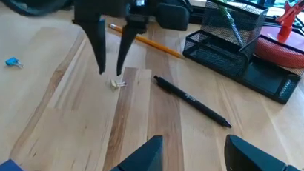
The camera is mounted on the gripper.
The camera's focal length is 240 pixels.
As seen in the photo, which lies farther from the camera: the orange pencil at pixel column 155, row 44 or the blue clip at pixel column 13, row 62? The orange pencil.
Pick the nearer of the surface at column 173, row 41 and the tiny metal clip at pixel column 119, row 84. The tiny metal clip at pixel column 119, row 84.
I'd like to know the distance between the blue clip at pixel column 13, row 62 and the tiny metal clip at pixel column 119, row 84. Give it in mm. 164 millimeters.
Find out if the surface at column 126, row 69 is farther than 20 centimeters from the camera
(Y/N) Y.
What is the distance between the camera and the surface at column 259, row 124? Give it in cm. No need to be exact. 33 centimeters.
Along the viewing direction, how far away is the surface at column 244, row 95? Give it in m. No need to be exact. 0.38 meters.
